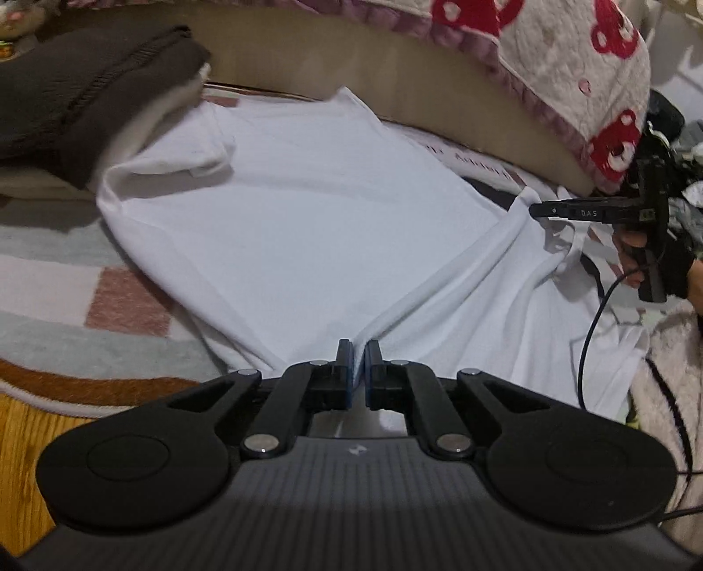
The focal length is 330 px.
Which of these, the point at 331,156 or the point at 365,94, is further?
the point at 365,94

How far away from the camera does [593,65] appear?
498mm

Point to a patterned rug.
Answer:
(66, 281)

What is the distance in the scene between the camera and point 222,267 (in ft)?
0.778

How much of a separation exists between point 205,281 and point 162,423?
0.167 m

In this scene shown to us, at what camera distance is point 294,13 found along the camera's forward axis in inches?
16.87

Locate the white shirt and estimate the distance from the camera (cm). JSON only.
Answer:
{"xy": [308, 229], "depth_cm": 30.0}

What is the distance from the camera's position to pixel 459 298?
9.30 inches

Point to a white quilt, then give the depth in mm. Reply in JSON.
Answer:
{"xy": [571, 57], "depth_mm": 493}

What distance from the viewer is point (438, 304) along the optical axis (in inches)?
8.81

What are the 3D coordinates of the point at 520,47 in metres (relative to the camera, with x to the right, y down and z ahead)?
(0.336, -0.464, 0.488)

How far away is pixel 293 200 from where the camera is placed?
0.324 metres

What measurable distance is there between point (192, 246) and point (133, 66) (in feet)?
0.728

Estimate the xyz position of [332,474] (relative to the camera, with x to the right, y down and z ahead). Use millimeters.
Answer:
(-4, 37, 53)

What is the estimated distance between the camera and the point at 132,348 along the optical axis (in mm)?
175

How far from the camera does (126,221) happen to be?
0.227 m

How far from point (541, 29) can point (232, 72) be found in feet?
2.069

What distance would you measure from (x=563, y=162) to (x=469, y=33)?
46.7 cm

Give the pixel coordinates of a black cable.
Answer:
(586, 343)

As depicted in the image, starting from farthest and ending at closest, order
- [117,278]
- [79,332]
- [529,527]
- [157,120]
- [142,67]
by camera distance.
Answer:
1. [157,120]
2. [142,67]
3. [117,278]
4. [79,332]
5. [529,527]

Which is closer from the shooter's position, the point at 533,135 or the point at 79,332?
the point at 79,332
